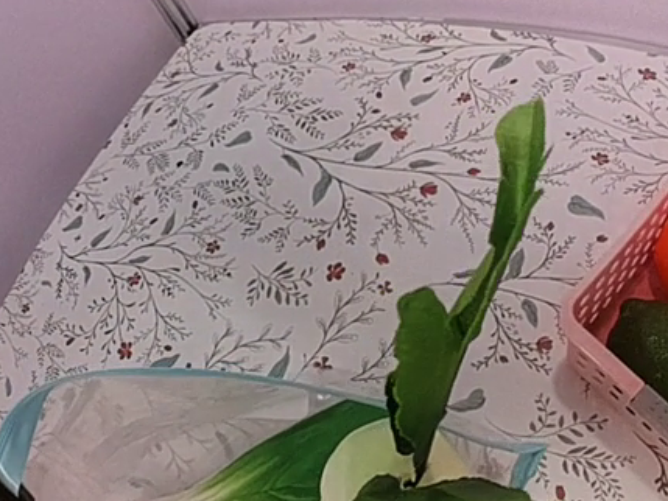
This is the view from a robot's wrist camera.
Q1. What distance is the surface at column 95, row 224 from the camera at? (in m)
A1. about 0.564 m

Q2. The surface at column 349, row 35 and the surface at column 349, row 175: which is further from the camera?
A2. the surface at column 349, row 35

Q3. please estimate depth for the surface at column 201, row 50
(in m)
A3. about 0.685 m

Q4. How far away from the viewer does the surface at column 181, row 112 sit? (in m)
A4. about 0.618 m

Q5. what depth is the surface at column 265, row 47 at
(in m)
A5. about 0.635 m

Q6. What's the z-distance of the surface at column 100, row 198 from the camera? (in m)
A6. about 0.585 m

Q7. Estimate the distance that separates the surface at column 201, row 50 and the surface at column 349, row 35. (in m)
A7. about 0.221 m

